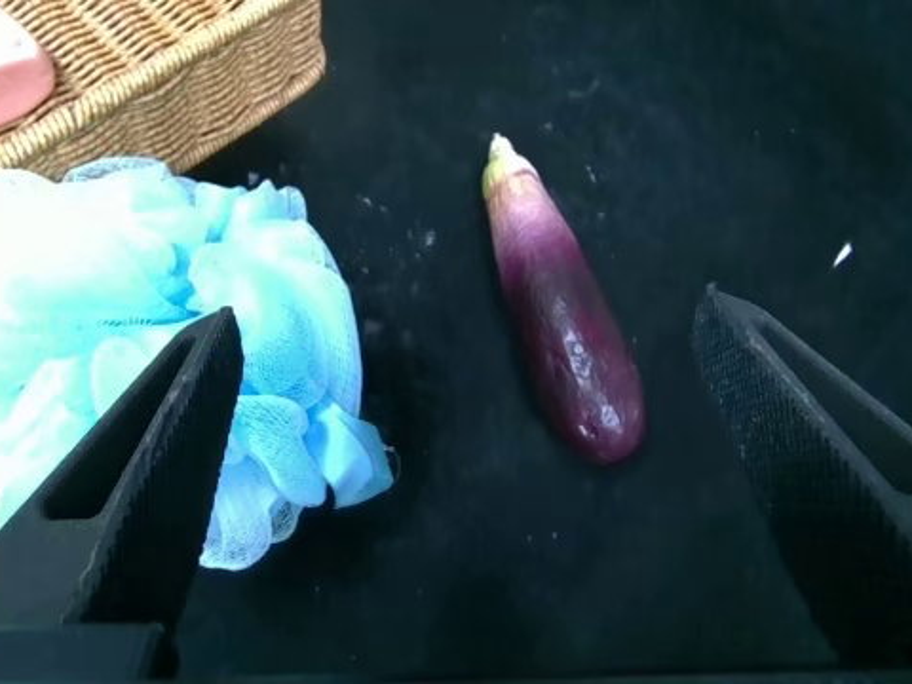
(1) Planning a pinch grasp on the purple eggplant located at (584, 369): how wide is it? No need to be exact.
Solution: 4cm
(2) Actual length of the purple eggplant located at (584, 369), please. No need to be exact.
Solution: 15cm
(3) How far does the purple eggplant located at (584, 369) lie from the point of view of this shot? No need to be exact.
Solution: 25cm
